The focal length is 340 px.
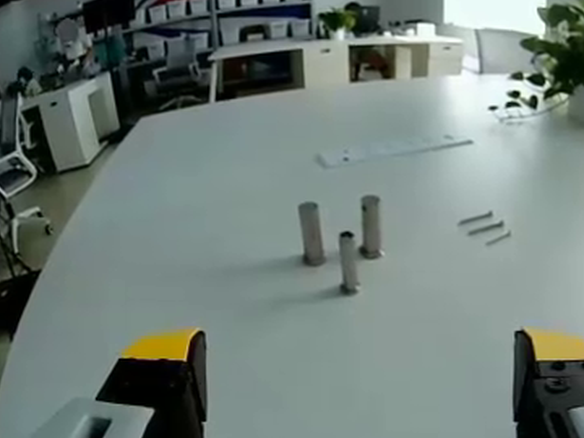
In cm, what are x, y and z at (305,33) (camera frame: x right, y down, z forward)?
(13.1, -283.0, 473.3)

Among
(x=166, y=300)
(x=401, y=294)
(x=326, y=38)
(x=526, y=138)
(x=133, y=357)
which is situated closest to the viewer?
(x=133, y=357)

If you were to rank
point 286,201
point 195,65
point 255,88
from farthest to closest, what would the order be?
point 255,88, point 195,65, point 286,201

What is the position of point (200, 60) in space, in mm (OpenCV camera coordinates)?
(-1414, -2239, 4522)

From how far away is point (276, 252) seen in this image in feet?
1.237

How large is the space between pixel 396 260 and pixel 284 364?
159 millimetres

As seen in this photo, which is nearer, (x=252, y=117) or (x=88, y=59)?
(x=252, y=117)

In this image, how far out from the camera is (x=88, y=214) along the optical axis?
497mm

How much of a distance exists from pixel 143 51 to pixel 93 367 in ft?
17.758

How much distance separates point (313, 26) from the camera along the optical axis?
186.17 inches

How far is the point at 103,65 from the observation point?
11.139 feet

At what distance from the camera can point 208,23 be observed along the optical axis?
14.701 ft

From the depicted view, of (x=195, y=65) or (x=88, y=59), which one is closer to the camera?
(x=88, y=59)

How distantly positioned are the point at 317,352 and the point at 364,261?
119mm

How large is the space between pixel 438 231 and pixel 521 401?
0.315m

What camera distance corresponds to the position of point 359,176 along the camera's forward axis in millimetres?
507

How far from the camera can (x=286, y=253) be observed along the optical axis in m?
0.373

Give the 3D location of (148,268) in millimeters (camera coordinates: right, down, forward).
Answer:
(-168, 59, 373)

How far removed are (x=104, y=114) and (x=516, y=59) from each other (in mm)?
3801

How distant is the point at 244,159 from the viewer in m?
0.605

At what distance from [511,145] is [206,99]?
416.4cm

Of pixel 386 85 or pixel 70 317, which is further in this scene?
pixel 386 85

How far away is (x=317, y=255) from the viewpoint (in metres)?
0.347
